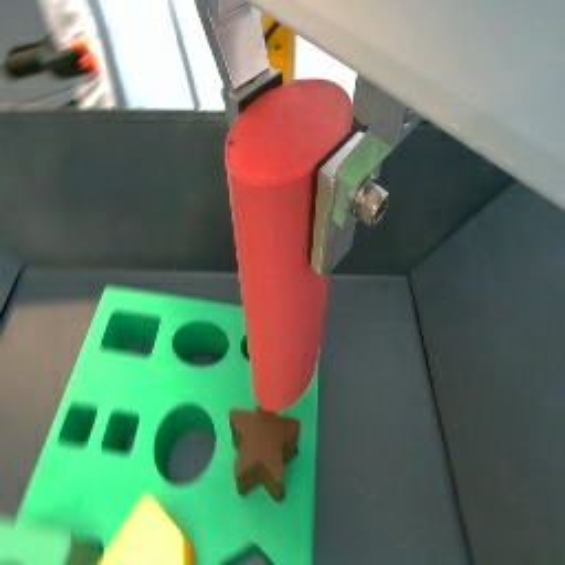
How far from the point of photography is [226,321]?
350mm

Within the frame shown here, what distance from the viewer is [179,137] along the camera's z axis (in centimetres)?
36.0

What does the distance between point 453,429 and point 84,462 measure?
1.122 ft

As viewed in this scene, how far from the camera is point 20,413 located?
350 millimetres

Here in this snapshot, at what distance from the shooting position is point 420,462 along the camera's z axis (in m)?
0.34

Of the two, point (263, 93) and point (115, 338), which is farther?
point (115, 338)

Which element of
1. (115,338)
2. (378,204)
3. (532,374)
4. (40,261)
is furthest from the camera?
(40,261)

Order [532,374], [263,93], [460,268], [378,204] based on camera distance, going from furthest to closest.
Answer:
1. [460,268]
2. [532,374]
3. [263,93]
4. [378,204]

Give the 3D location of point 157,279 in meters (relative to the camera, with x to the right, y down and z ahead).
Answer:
(-0.149, -0.003, 0.433)

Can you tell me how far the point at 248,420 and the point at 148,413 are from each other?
0.11 m

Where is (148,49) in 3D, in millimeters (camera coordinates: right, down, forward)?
(-145, -199, 390)

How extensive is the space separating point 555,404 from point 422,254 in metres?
0.18

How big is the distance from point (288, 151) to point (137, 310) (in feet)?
0.93

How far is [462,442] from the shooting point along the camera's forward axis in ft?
1.09

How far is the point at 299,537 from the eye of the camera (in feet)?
0.86

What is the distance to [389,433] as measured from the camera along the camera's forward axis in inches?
13.85

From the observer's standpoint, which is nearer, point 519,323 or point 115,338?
point 519,323

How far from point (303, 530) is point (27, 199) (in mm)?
392

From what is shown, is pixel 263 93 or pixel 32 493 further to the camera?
pixel 32 493

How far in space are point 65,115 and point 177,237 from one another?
0.15 m

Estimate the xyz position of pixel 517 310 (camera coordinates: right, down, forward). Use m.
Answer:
(0.234, 0.020, 0.331)

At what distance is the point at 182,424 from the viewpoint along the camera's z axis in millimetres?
330

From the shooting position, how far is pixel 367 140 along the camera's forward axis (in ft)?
0.37
